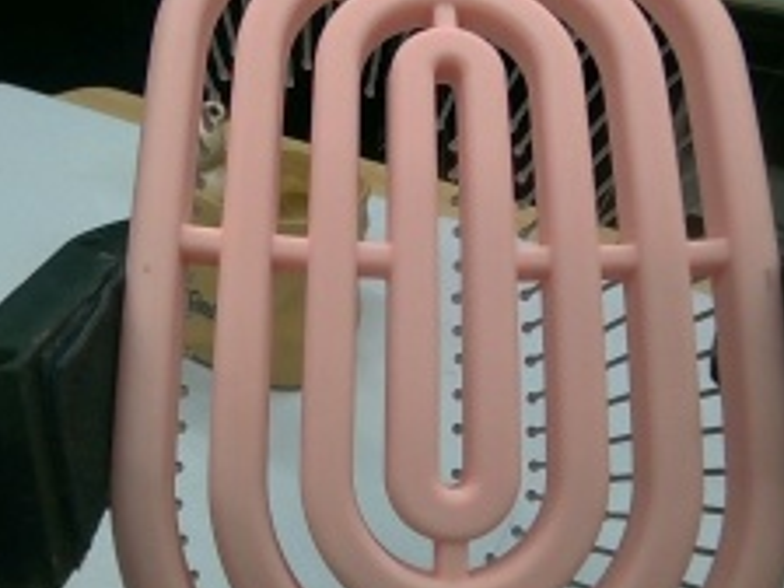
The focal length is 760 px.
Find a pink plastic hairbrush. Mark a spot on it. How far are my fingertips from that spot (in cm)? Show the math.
Where the fingertips would meet: at (442, 303), depth ≈ 11.2 cm
Pink plastic hairbrush: at (505, 498), depth ≈ 7.6 cm
Ahead = object depth - fingertip depth = 7.6 - 11.2 = -3.6 cm
Right of the fingertips ≈ 0.3 cm
Down from the fingertips ≈ 1.7 cm
Total distance = sqrt(ahead^2 + right^2 + down^2) = sqrt((-3.6)^2 + 0.3^2 + 1.7^2) = 4.0 cm
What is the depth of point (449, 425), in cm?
29.5
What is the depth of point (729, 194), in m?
0.082
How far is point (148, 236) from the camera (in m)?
0.078
